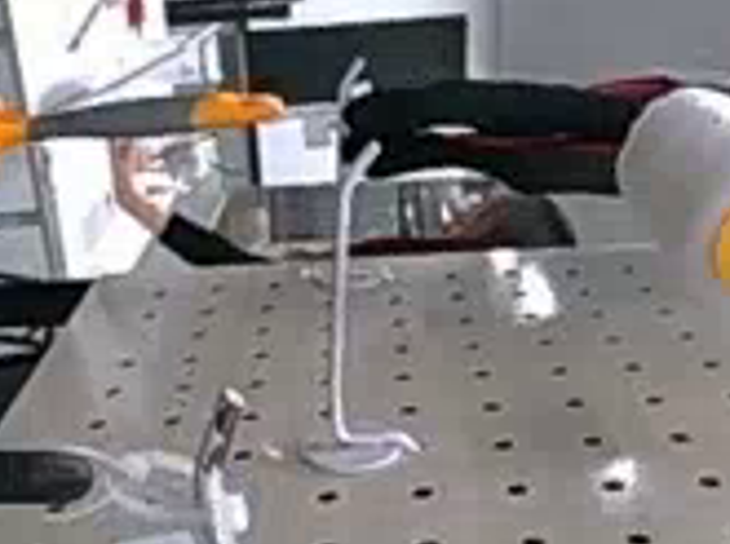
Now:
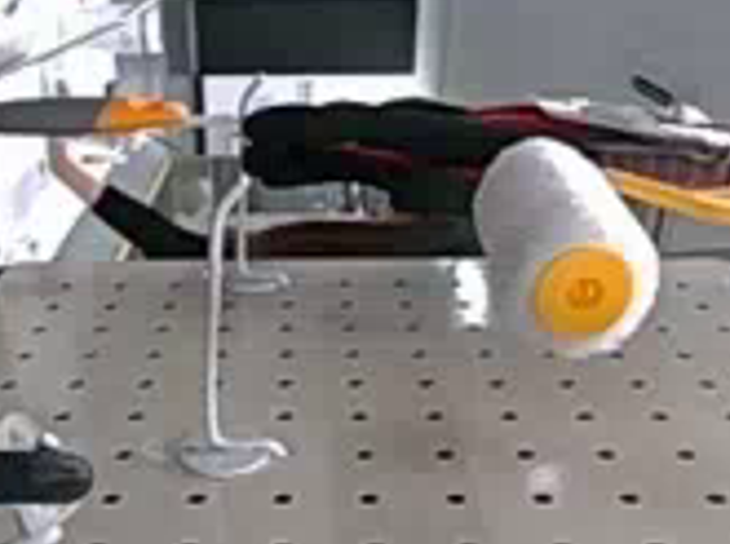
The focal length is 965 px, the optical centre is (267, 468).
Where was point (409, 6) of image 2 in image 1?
[458, 27]
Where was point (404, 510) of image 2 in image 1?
[557, 501]
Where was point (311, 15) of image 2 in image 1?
[363, 40]
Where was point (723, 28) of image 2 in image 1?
out of view
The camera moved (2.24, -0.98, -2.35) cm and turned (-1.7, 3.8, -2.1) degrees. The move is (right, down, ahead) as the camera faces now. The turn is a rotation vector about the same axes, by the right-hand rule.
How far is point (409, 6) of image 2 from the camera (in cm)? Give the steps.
Same point in image 1: (458, 27)
Lens distortion: small
Without the rotation = (458, 27) rotated by (1.7, -3.8, 2.1) degrees = (411, 3)
Disparity in y = 3 - 6 = -3 px, too small to triangulate
Depth ≈ 465.4 cm
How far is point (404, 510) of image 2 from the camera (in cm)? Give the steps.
Same point in image 1: (557, 501)
Lens distortion: small
Without the rotation = (557, 501) rotated by (1.7, -3.8, 2.1) degrees = (487, 481)
Disparity in x = 487 - 404 = 83 px
Pixels from centre = 487 - 267 = 220 px
Depth = (focal length × move right - pixels from centre × move ahead) / disparity = (965 × 2.24 - 220 × (-2.35)) / 83 = (2161.6 - (-517)) / 83 = 2678.6 / 83 = 32.3 cm
